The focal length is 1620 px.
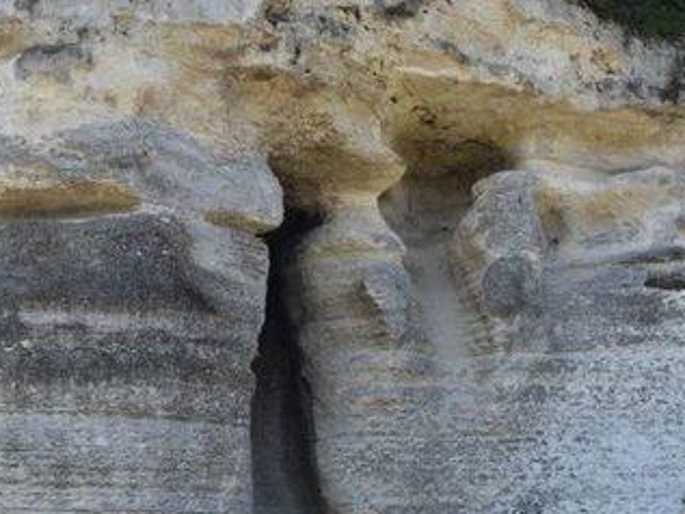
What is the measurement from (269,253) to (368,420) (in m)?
3.19

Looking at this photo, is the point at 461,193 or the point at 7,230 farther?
the point at 461,193

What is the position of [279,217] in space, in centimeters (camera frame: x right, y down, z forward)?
(-95, -60, 2458)

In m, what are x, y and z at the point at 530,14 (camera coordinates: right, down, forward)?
(3.11, -4.02, 27.04)

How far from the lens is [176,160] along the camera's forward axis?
2376 cm

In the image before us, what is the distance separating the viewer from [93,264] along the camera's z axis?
22441 millimetres

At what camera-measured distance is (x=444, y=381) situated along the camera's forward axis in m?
25.9

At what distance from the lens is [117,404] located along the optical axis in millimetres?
21737

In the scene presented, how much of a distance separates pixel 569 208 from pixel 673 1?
15.8 feet

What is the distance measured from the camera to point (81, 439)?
2139 cm

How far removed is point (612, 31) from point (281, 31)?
6.59 metres

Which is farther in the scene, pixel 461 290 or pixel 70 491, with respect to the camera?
pixel 461 290

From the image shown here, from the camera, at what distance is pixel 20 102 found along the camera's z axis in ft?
77.0

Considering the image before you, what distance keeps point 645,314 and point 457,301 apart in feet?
10.4

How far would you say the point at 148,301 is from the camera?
73.5ft

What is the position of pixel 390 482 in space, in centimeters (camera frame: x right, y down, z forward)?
(73, 349, 2495)

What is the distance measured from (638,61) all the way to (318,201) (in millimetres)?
6368

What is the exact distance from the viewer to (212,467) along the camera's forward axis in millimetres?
22287

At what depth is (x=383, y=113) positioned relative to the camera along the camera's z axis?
26.3 m

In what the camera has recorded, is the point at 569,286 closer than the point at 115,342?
No

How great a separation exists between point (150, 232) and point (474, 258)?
634 cm
